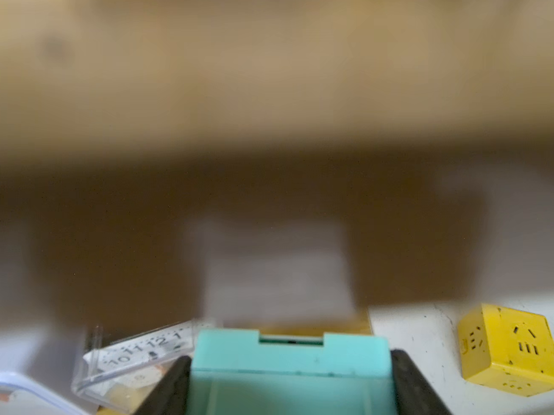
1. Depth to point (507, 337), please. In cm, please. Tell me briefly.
Judging by eye, point (507, 337) is 25.6 cm from the camera.
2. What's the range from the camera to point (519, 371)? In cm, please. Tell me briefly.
Point (519, 371) has a depth from the camera of 24.2 cm.
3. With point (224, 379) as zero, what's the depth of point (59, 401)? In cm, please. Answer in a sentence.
Point (59, 401) sits deeper in the scene than point (224, 379), by 5.6 cm.
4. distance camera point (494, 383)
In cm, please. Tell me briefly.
Judging by eye, point (494, 383) is 27.0 cm from the camera.
